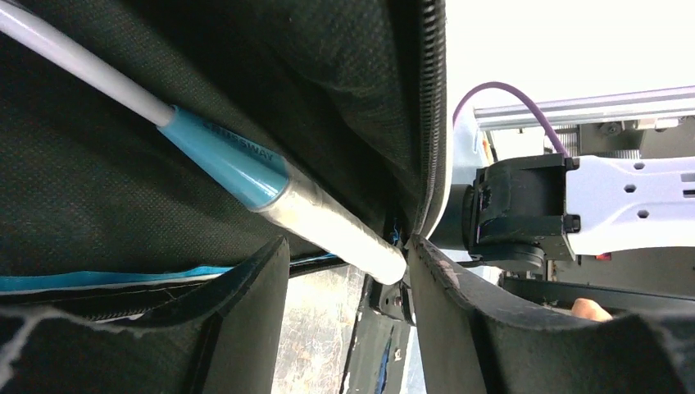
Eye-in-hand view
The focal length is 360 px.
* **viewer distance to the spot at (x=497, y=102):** 0.662 meters
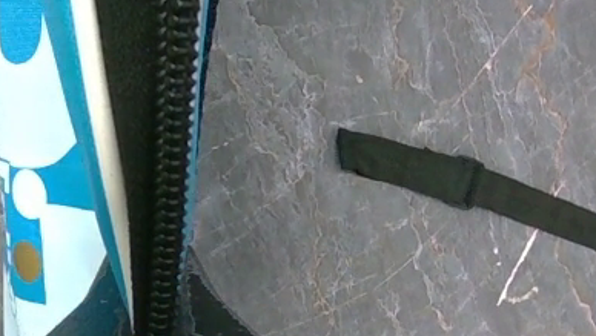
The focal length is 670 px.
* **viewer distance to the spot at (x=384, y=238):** 0.313 meters
